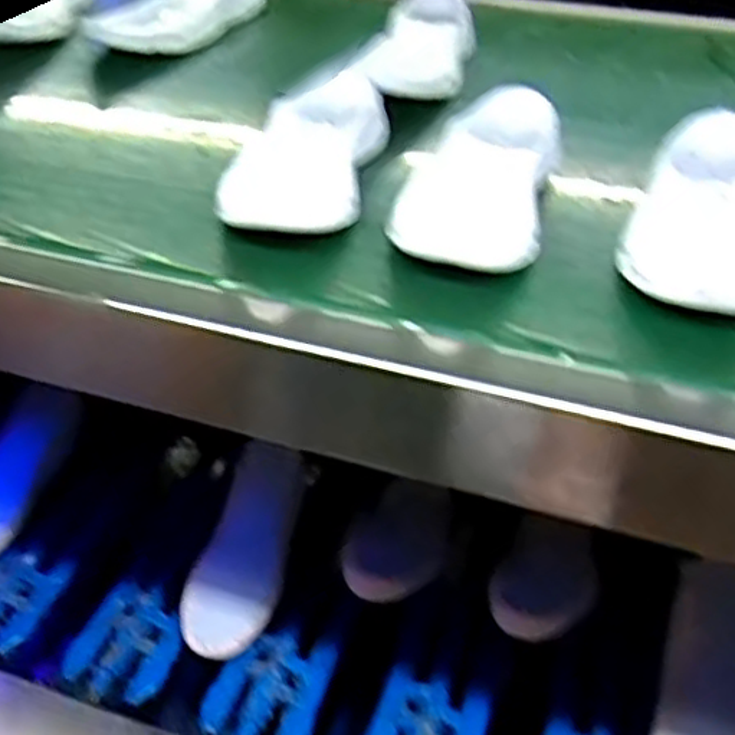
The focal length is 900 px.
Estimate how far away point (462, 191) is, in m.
0.600
